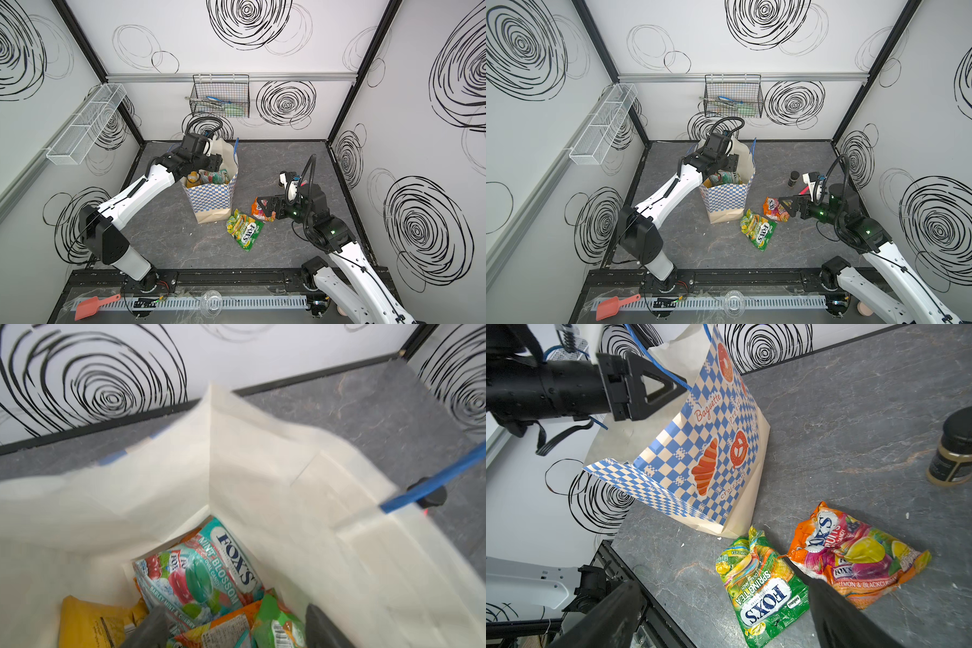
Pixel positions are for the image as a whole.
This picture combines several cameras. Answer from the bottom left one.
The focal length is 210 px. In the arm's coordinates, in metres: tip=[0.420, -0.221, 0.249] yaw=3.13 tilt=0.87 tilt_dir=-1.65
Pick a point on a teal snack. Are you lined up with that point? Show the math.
Teal snack: at (229, 564)
Where the gripper would land, going straight down: (223, 600)
Offset right in the image ≈ 0.007 m
Offset up in the image ≈ 0.041 m
Image right, in the arm's axes = (cos(yaw), sin(yaw)) = (cos(3.13), sin(3.13)) = (-1.000, 0.012)
Image up, in the arm's axes = (-sin(yaw), cos(yaw)) = (-0.012, -1.000)
Move = offset right × image right + offset up × image up = 0.007 × (-1.000, 0.012) + 0.041 × (-0.012, -1.000) = (-0.007, -0.041) m
Target = tip + move = (0.420, -0.221) + (-0.007, -0.041) = (0.413, -0.262) m
Distance to move = √((-0.007)² + (-0.041)²) = 0.042 m
Lined up (within 0.02 m)? 0.042 ≥ 0.02, so no
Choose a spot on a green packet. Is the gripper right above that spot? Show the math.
Green packet: at (277, 635)
Where the gripper would land, going straight down: (223, 600)
Offset right in the image ≈ 0.041 m
Offset up in the image ≈ -0.023 m
Image right, in the arm's axes = (cos(yaw), sin(yaw)) = (cos(3.13), sin(3.13)) = (-1.000, 0.012)
Image up, in the arm's axes = (-sin(yaw), cos(yaw)) = (-0.012, -1.000)
Move = offset right × image right + offset up × image up = 0.041 × (-1.000, 0.012) + (-0.023) × (-0.012, -1.000) = (-0.041, 0.023) m
Target = tip + move = (0.420, -0.221) + (-0.041, 0.023) = (0.379, -0.198) m
Distance to move = √((-0.041)² + 0.023²) = 0.047 m
Lined up (within 0.02 m)? 0.047 ≥ 0.02, so no
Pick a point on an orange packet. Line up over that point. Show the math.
Orange packet: at (218, 638)
Where the gripper would land, going straight down: (223, 600)
Offset right in the image ≈ -0.006 m
Offset up in the image ≈ -0.040 m
Image right, in the arm's axes = (cos(yaw), sin(yaw)) = (cos(3.13), sin(3.13)) = (-1.000, 0.012)
Image up, in the arm's axes = (-sin(yaw), cos(yaw)) = (-0.012, -1.000)
Move = offset right × image right + offset up × image up = -0.006 × (-1.000, 0.012) + (-0.040) × (-0.012, -1.000) = (0.006, 0.040) m
Target = tip + move = (0.420, -0.221) + (0.006, 0.040) = (0.426, -0.181) m
Distance to move = √(0.006² + 0.040²) = 0.040 m
Lined up before the move (within 0.02 m)? 0.040 ≥ 0.02, so no
